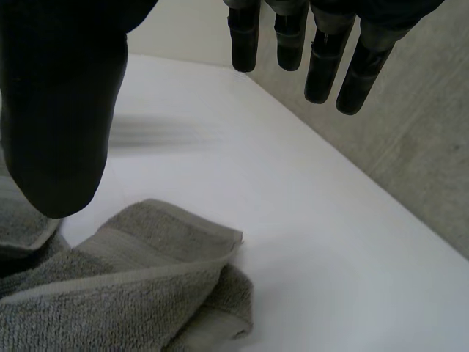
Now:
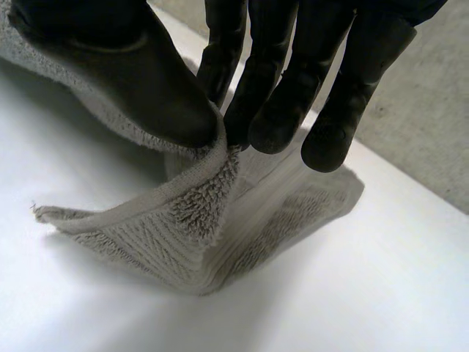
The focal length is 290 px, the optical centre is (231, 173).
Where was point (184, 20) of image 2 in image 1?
[275, 94]
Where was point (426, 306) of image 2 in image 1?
out of view
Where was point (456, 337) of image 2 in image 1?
out of view
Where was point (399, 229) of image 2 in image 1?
out of view
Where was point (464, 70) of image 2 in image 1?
out of view
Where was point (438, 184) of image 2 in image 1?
out of view
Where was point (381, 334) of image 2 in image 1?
out of view
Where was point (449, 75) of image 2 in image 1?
out of view
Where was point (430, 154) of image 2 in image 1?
out of view
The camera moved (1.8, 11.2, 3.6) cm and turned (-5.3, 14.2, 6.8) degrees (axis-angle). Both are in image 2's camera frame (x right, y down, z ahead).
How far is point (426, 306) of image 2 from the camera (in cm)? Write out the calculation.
Same point in image 1: out of view, so can't triangulate
Depth by eye: about 32.6 cm
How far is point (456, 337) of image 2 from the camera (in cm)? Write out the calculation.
Same point in image 1: out of view, so can't triangulate
Depth by eye: about 31.0 cm
